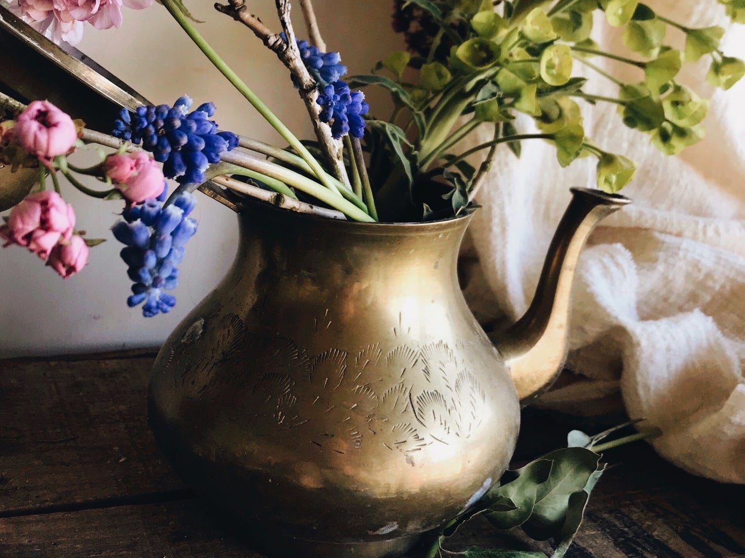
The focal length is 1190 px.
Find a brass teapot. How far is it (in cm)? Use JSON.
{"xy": [355, 380], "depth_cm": 39.4}
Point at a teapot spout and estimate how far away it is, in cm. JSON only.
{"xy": [552, 298], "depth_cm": 46.9}
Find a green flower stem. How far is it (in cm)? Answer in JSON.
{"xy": [225, 68], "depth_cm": 38.4}
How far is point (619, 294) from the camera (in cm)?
52.6
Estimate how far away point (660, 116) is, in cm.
43.8
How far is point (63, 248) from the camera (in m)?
0.304
